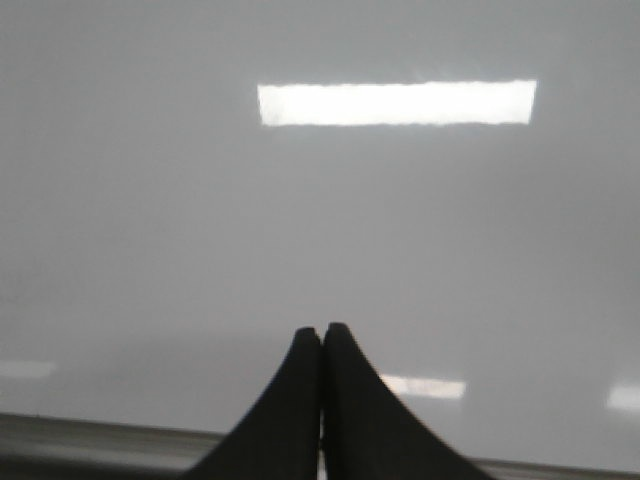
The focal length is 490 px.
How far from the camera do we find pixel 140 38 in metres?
0.295

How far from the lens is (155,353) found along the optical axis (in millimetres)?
237

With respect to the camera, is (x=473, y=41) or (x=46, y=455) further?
(x=473, y=41)

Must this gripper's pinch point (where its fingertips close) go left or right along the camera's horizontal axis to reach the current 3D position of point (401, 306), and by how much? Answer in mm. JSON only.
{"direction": "right", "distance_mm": 37}

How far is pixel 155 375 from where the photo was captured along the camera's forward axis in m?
0.234

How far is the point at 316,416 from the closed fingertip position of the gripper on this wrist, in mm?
40

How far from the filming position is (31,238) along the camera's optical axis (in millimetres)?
255

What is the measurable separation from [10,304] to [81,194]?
64mm

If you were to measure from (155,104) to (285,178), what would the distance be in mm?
88

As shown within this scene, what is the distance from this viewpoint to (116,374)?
0.235 m

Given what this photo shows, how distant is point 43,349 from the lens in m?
0.239

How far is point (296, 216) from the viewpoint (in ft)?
0.836

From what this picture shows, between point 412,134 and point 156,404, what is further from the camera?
point 412,134

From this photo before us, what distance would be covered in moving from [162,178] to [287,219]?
0.072 metres

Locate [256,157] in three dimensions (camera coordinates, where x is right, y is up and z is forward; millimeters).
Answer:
(-37, 39, 266)

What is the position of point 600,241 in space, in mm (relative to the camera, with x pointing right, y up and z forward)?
(137, -6, 244)

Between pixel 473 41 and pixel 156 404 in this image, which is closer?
pixel 156 404

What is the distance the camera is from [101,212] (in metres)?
0.259

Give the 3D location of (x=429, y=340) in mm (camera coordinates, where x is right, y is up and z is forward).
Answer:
(50, -53, 234)

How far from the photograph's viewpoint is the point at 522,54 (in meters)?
0.283

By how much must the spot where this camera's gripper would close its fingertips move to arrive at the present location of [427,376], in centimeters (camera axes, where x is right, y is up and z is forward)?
(4.8, -3.7, 11.3)

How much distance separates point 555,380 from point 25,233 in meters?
0.271

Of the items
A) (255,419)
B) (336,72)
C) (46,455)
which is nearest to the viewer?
(255,419)

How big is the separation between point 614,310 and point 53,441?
268mm

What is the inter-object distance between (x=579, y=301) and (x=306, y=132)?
0.532 ft

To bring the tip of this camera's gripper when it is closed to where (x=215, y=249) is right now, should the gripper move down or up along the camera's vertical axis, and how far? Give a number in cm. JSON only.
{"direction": "up", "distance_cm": 2.2}

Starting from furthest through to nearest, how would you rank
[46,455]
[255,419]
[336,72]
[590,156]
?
[336,72]
[590,156]
[46,455]
[255,419]
